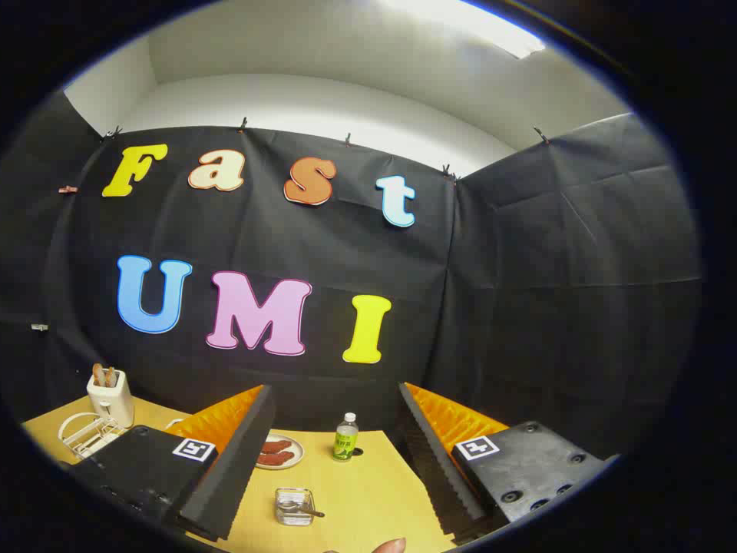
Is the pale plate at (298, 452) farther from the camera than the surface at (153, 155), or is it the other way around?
the surface at (153, 155)
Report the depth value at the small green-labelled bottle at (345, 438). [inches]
21.1 inches
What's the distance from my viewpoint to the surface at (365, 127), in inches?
45.9 inches
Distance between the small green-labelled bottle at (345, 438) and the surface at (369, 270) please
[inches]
26.2 inches
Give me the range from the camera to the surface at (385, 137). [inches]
47.1 inches
